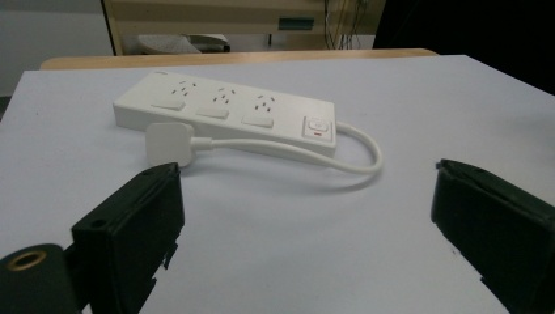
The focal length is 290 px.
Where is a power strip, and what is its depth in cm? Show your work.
Location: (229, 110)
Endpoints: (121, 96), (335, 126)
Span in the image = √((335 − 121)² + (126 − 96)²) = 216 px
True span ≈ 21.2 cm
Depth = focal length × true span / span in the image = 290 × 21.2 / 216 = 28.5 cm
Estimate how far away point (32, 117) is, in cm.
27.0
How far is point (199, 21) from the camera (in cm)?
136.9
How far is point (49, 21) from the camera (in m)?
1.081
